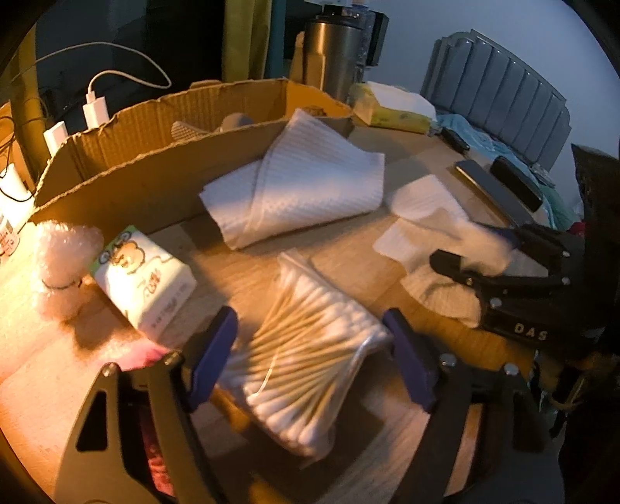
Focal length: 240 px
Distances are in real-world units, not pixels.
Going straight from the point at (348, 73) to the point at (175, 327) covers 38 centimetres.
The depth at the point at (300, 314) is 12 centimetres.
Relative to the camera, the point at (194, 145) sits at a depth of 12 centimetres.
